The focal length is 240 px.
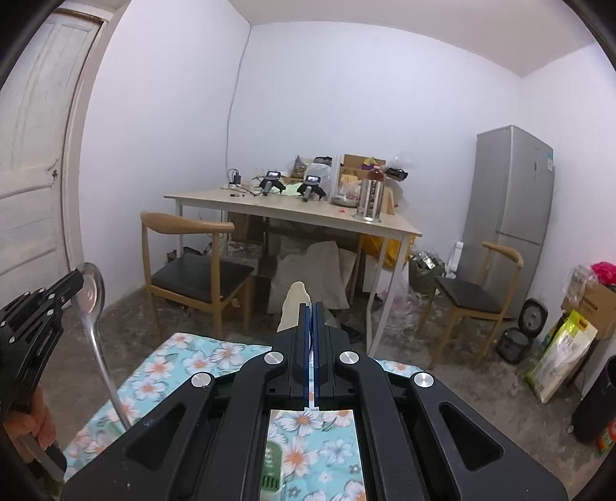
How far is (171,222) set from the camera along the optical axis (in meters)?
0.64

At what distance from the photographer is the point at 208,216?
1689mm

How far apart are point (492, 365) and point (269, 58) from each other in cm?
330.7

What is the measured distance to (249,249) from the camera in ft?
4.54

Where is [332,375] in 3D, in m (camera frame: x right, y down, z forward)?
(0.006, 0.042, 0.073)

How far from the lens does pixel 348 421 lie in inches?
12.20

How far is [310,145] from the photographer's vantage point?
2052 millimetres

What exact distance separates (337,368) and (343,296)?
1506 millimetres

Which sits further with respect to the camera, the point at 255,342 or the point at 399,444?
the point at 255,342

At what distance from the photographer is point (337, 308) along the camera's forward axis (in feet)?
5.06

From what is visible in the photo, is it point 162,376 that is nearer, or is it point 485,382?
point 162,376

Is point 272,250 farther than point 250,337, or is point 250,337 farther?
point 272,250

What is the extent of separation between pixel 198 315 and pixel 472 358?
1.75 metres

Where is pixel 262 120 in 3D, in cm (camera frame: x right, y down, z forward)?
(-51.9, -132.3, 205.5)

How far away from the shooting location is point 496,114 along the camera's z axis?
160.0 centimetres

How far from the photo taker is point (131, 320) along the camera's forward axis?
1.08 m

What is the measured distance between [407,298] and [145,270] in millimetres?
1526
